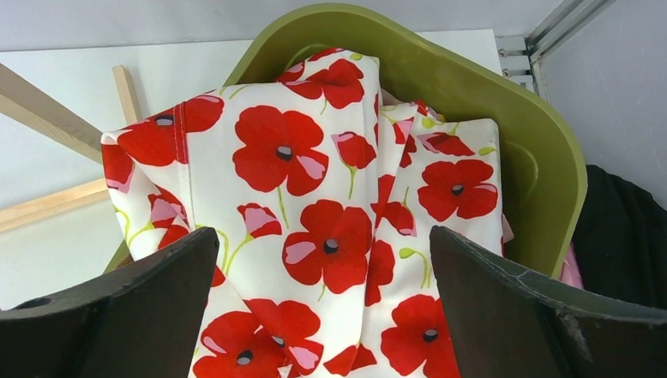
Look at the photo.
**At which pixel can you see the poppy skirt, and how far away, in m?**
[307, 182], 0.242 m

**Is pixel [447, 264] less than 0.06 m from the camera? (yes/no)**
No.

**For this image, determine the depth of the green bin at [530, 139]. Use m. Reply in plain English.**
Roughly 0.317 m.

